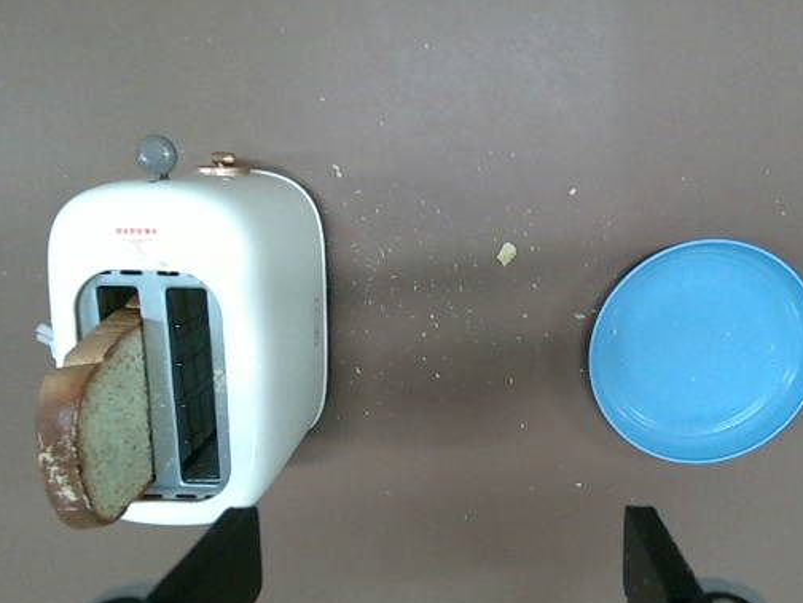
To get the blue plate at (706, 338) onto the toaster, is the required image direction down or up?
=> Up
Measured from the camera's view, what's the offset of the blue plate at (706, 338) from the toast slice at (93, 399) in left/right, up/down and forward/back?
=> 15.8 inches to the right, then 0.5 inches up, then 8.4 inches forward
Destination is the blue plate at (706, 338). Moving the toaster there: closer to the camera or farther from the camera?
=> Farther
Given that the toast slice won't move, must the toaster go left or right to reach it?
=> Left
